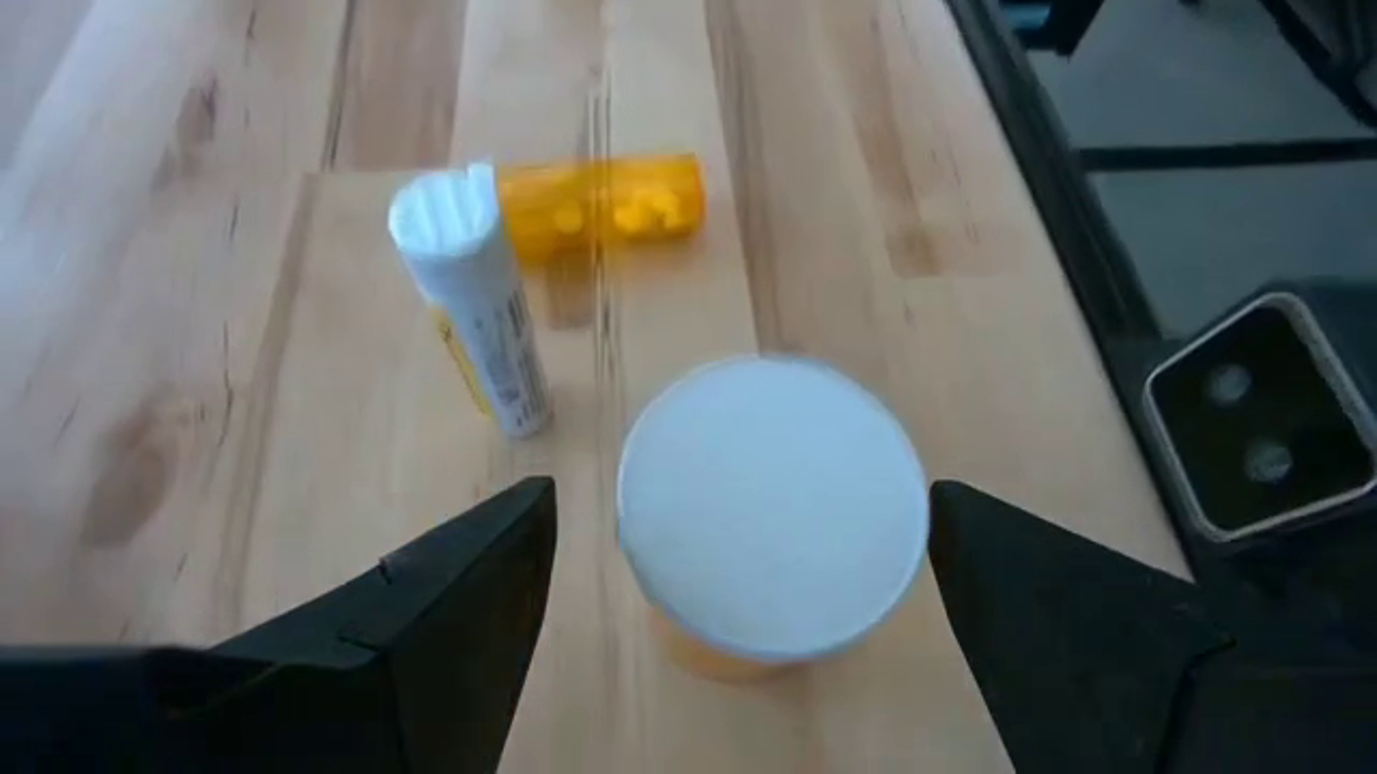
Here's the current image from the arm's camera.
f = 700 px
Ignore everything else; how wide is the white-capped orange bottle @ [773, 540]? approximately 4.3cm
